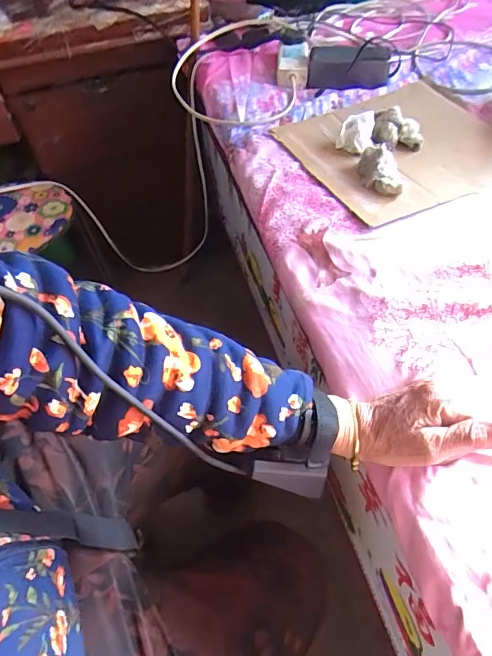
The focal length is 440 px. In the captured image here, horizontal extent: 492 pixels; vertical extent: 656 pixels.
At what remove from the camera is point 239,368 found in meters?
0.330

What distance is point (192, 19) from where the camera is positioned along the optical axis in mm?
791

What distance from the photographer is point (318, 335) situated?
465 mm

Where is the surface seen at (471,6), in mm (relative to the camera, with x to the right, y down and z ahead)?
(482, -687, 943)

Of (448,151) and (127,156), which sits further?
(127,156)

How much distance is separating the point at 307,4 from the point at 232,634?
3.681 ft

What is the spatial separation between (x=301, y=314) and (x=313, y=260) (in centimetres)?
7.1

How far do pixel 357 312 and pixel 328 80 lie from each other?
49.7 cm

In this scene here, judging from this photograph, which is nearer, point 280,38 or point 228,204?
point 280,38

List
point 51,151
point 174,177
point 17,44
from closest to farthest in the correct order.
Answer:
point 17,44 → point 51,151 → point 174,177

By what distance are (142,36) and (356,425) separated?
2.630 ft

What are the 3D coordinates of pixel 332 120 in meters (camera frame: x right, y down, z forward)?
(0.135, -0.322, 0.684)

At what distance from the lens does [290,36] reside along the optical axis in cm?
81.3

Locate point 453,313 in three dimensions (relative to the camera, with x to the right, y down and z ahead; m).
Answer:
(0.209, -0.015, 0.446)

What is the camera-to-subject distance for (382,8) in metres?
0.924

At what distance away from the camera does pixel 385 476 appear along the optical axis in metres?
0.374

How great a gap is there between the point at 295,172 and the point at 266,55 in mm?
371

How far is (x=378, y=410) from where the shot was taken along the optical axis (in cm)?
36.6

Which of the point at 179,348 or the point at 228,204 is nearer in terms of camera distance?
the point at 179,348

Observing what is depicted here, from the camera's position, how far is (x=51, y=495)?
429 millimetres

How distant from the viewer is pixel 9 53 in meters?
0.760

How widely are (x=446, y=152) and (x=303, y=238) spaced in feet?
0.897

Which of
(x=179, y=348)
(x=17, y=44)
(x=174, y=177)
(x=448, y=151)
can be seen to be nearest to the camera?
(x=179, y=348)
